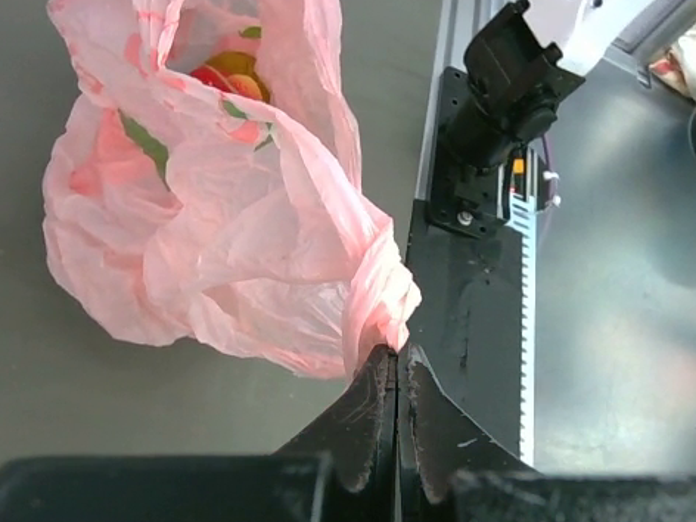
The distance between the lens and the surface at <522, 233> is 54.4 cm.
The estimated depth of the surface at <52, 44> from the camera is 45.5 cm.
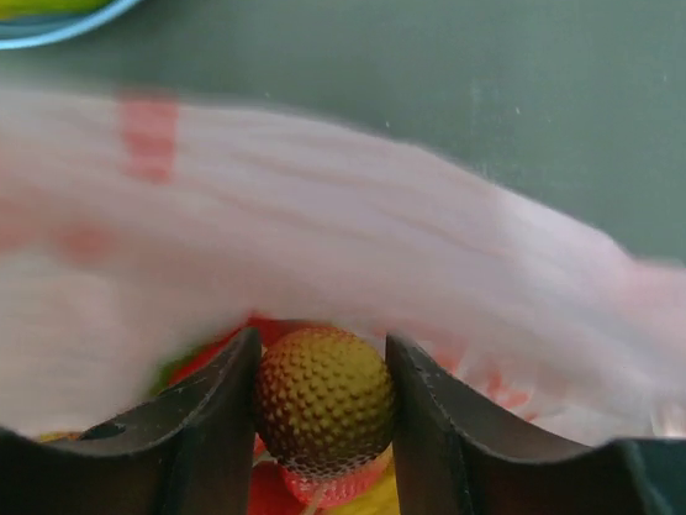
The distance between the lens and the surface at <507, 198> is 22.3 cm.
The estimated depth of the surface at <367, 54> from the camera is 21.4 cm.
